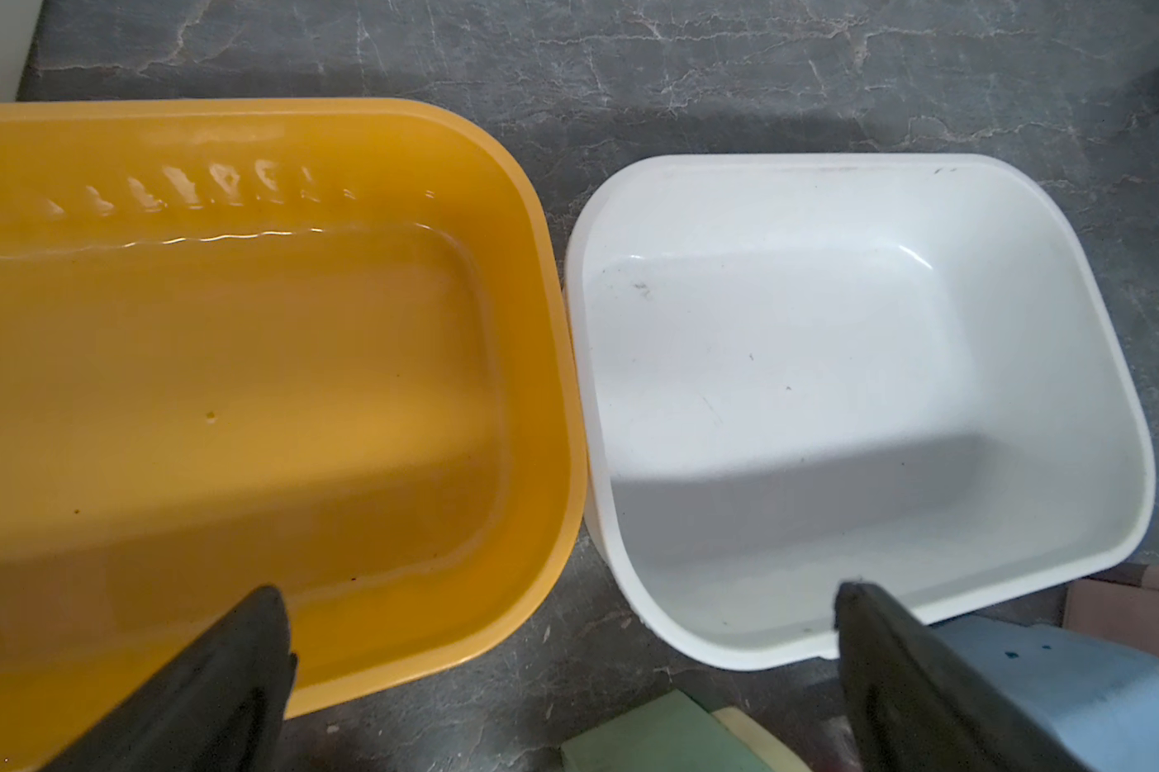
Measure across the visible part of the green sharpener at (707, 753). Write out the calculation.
Physical span ≈ 7.9 cm
Edge pixels: (561, 753), (795, 753)
Apparent span = 795 - 561 = 234 px
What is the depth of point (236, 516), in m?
0.199
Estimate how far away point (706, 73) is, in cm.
30.9
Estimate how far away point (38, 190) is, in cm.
18.2
